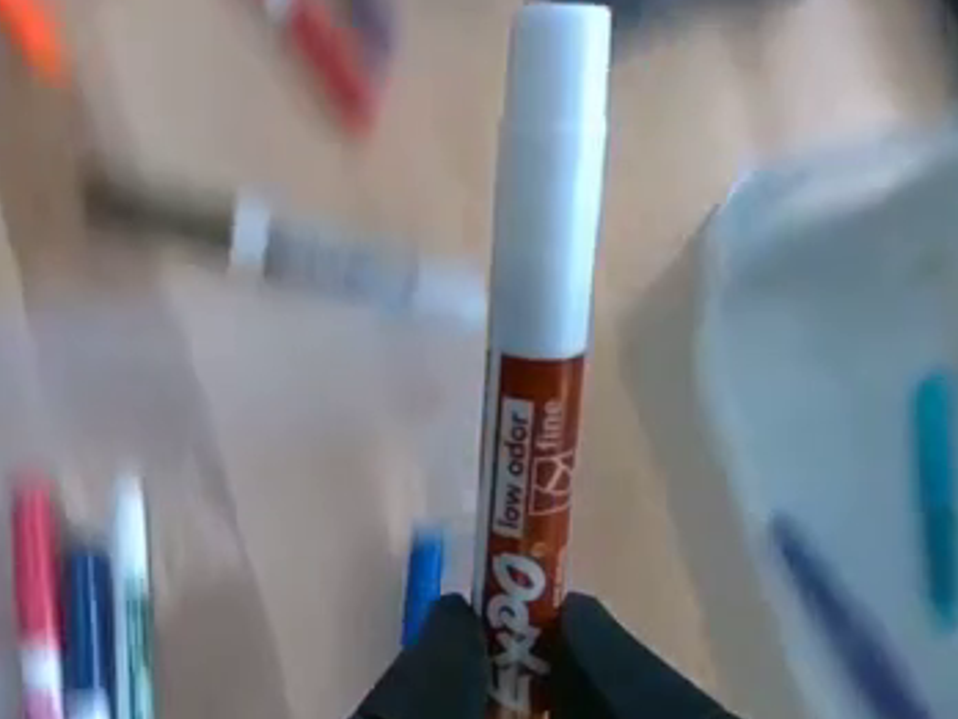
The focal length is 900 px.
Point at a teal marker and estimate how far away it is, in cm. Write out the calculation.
Pixel: (934, 392)
Edge pixels: (931, 373), (946, 629)
Size in the image = √((946 − 931)² + (629 − 373)²) = 256 px
True size ≈ 9.2 cm
Distance = focal length × true size / size in the image = 900 × 9.2 / 256 = 32.3 cm
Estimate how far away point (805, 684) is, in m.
0.297
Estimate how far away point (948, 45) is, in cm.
35.8
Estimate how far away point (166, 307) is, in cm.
27.6
